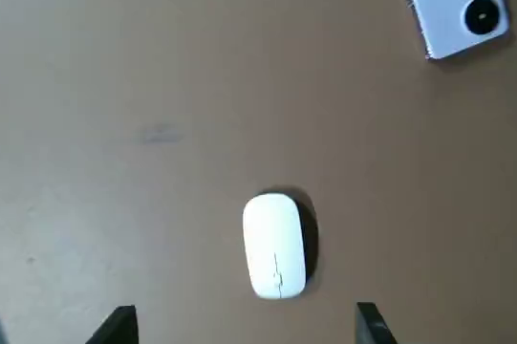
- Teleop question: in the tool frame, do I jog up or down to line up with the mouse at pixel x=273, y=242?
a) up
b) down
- b
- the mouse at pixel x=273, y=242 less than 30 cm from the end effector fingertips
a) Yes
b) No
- a
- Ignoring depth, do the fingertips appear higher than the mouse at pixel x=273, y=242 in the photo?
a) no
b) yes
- a
